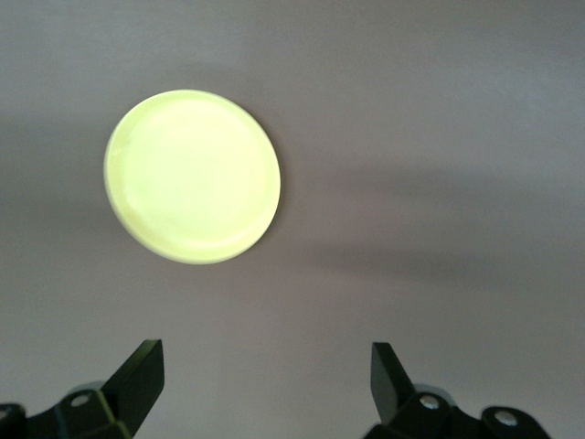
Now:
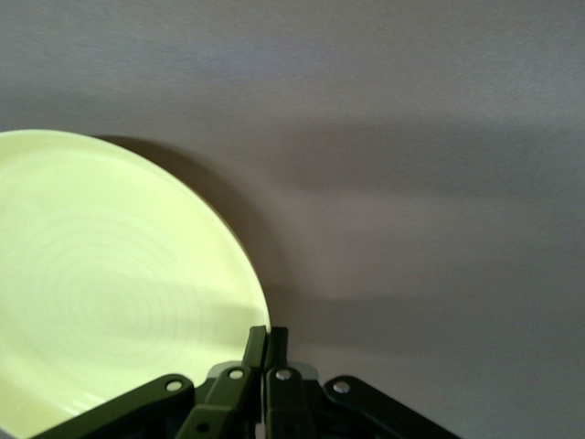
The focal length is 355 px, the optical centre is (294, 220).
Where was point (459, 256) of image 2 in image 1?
[357, 136]
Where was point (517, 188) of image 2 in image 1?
[381, 104]
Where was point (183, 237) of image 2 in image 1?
[232, 116]
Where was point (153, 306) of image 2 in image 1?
[214, 152]
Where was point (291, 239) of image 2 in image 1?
[280, 124]
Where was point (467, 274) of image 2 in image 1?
[361, 145]
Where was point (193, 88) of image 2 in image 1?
[240, 50]
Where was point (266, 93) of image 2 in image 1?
[272, 54]
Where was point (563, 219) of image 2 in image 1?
[402, 119]
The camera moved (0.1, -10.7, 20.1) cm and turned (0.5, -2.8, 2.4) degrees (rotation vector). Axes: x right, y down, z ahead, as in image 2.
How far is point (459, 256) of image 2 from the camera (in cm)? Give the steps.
Match in image 1: (357, 136)
Lens distortion: small
With the camera's turn undone = (357, 136) rotated by (-0.5, 2.8, -2.4) degrees = (371, 136)
Parallax in y = 136 - 256 = -120 px
Pixels from centre = 136 - 220 = -84 px
Depth = (focal length · move down - pixels from centre · move ahead) / parallax = (355 · (-10.7) - (-84) · 20.1) / (-120) = (-3798.5 - (-1688.4)) / (-120) = -2110.1 / (-120) = 17.6 cm
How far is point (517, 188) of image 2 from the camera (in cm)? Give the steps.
Match in image 1: (381, 104)
Lens distortion: small
With the camera's turn undone = (381, 104) rotated by (-0.5, 2.8, -2.4) degrees = (394, 102)
Parallax in x = 394 - 517 = -123 px
Pixels from centre = 394 - 294 = 100 px
Depth = (focal length · move right - pixels from centre · move ahead) / parallax = (355 · 0.1 - 100 · 20.1) / (-123) = (35.5 - 2010) / (-123) = -1974.5 / (-123) = 16.1 cm
